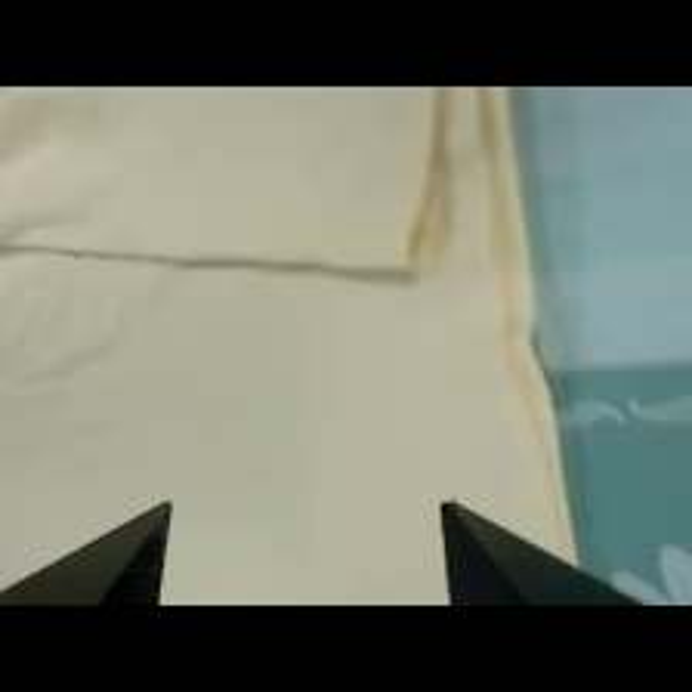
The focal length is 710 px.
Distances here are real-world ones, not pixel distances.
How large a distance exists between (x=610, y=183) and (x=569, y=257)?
1.14 inches

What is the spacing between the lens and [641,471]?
27.0 centimetres

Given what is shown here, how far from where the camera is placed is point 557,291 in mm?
272

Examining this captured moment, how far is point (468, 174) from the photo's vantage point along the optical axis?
283 mm

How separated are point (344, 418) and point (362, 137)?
132 mm

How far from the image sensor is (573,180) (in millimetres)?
258

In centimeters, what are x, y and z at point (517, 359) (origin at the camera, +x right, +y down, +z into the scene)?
(8.9, -1.0, 28.9)

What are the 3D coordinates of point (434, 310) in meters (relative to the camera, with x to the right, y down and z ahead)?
(0.058, -0.032, 0.307)

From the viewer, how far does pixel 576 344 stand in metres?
0.273

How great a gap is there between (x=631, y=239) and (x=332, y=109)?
0.458ft

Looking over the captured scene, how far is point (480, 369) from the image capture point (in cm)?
30.0

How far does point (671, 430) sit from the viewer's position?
260mm

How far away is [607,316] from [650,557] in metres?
0.096

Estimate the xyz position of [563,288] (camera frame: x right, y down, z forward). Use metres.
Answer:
(0.101, -0.037, 0.271)

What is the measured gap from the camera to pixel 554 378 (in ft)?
0.923

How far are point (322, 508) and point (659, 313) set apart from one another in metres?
0.189

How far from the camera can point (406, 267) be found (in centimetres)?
31.0

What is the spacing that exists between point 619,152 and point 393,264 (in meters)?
0.100
